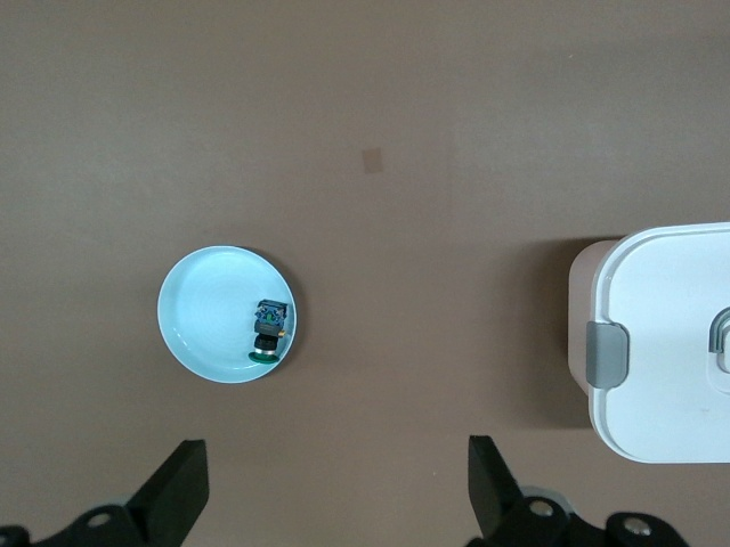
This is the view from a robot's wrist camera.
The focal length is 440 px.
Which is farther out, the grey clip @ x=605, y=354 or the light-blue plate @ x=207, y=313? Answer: The light-blue plate.
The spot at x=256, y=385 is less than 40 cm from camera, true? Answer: No.
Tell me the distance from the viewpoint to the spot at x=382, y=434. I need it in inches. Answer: Approx. 24.0 in.
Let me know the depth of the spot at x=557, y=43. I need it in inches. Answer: Approx. 20.5 in.
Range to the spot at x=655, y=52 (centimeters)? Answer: Approx. 51.7 cm.
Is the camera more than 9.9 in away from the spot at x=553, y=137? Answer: Yes.
